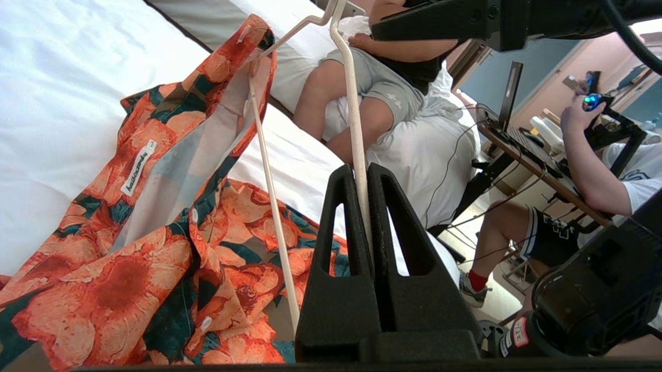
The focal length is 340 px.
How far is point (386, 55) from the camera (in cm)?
128.4
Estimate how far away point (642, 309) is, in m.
0.35
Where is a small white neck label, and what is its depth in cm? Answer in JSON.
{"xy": [146, 153], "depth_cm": 31.6}
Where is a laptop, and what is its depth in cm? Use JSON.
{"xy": [539, 156], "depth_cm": 110.0}
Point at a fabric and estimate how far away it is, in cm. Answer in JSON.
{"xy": [382, 86], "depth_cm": 129.0}
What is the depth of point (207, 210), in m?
0.30
